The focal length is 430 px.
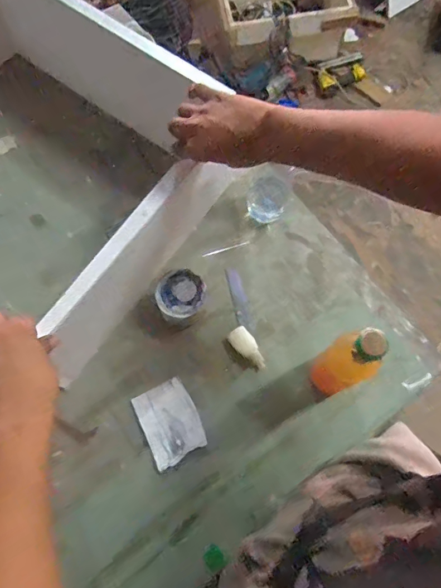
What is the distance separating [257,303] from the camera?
66.3cm

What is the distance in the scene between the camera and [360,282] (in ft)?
2.206

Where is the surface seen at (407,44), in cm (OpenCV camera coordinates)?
(83.5, -111.2, 188.0)

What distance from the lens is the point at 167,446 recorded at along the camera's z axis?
1.896 feet

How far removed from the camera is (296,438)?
59.0 centimetres

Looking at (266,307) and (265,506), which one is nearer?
(265,506)

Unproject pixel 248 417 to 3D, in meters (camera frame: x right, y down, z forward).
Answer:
(0.040, 0.174, 0.594)

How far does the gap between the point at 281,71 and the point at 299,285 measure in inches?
54.94

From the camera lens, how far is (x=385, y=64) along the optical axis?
6.170 feet

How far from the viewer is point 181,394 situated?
0.611 m

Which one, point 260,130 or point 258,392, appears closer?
point 260,130

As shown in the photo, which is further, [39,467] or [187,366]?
[187,366]

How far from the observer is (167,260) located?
0.653 m

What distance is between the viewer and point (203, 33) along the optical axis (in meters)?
1.702

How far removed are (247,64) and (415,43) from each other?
801 mm

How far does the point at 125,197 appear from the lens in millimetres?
742

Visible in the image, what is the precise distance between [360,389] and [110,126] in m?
0.597

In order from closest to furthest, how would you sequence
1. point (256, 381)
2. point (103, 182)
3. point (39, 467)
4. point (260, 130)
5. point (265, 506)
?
point (39, 467)
point (260, 130)
point (265, 506)
point (256, 381)
point (103, 182)

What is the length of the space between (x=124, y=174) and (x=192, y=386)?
38.4cm

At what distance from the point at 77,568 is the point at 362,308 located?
532 mm

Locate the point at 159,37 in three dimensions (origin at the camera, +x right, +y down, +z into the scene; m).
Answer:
(-0.237, -1.009, 1.706)

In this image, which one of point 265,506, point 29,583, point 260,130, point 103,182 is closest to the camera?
point 29,583

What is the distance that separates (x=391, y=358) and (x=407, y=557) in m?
0.391
